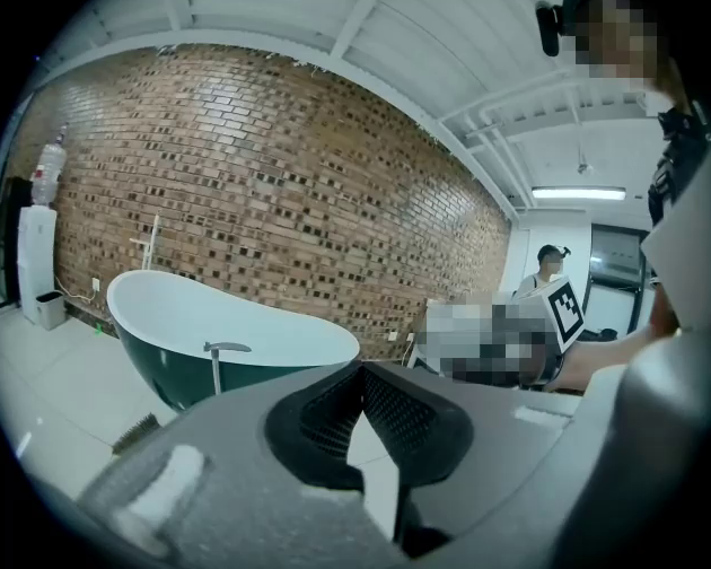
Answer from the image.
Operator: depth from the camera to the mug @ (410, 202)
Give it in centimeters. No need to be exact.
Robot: mug not visible
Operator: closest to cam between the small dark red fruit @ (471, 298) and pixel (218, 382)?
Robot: no small dark red fruit in this image
